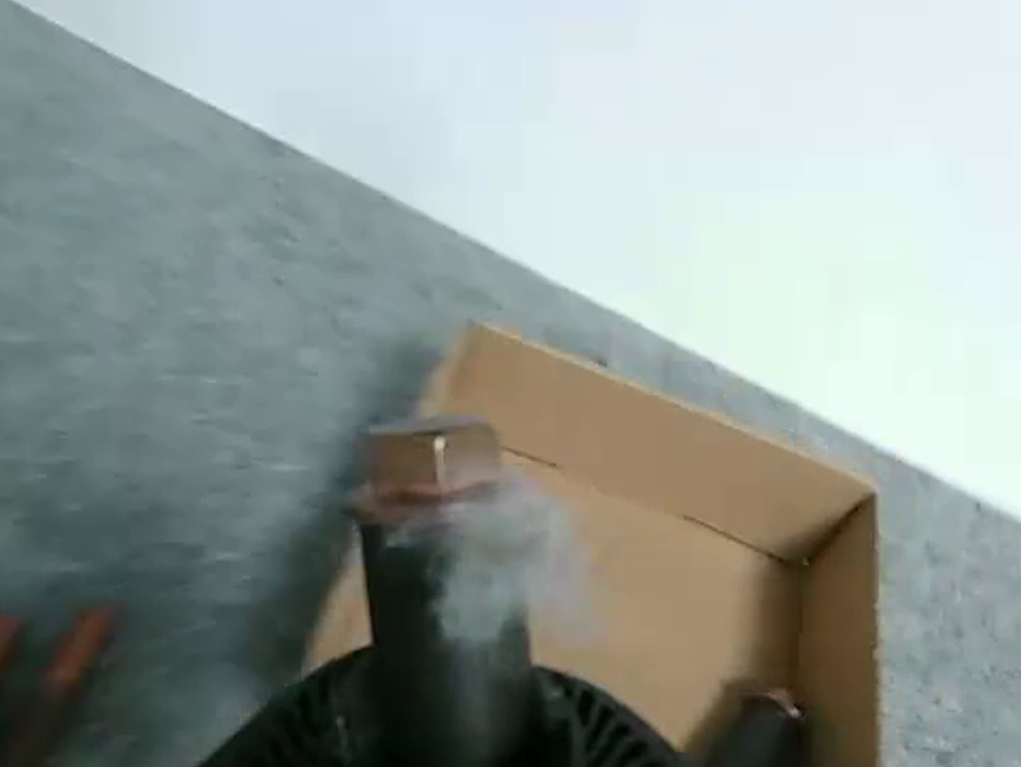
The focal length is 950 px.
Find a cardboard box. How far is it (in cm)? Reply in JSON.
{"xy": [731, 544], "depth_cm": 37.0}
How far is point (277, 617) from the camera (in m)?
0.294
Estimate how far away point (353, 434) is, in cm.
34.9
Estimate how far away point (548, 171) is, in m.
0.411
